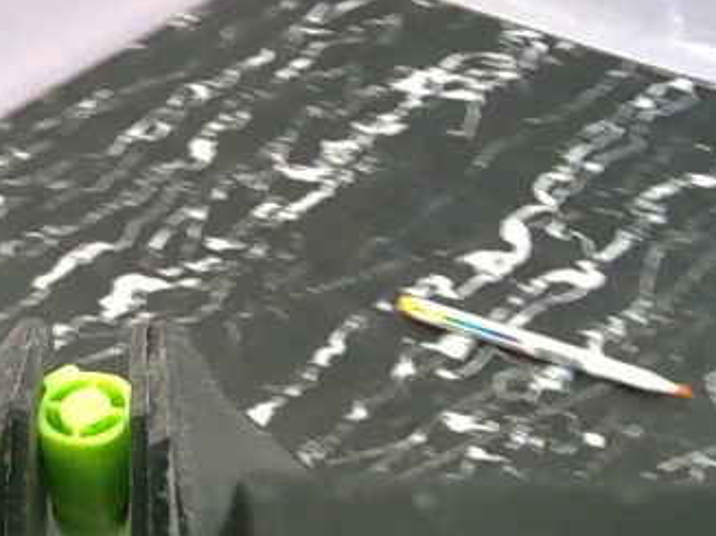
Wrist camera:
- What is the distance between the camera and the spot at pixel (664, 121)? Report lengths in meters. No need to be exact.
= 0.60
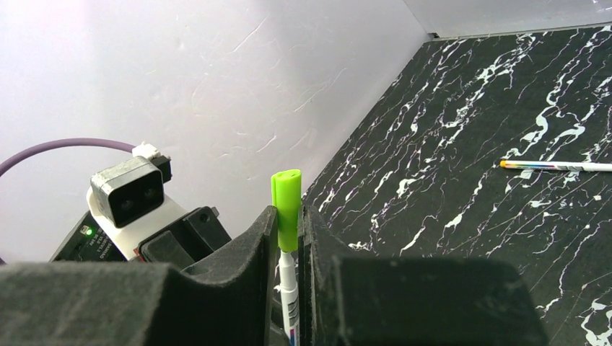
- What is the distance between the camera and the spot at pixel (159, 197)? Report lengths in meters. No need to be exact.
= 0.25
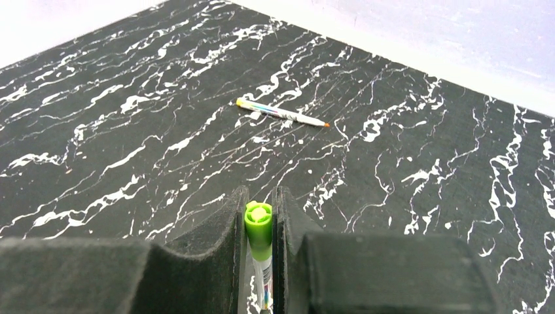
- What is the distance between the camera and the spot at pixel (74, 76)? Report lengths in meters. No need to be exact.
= 0.46
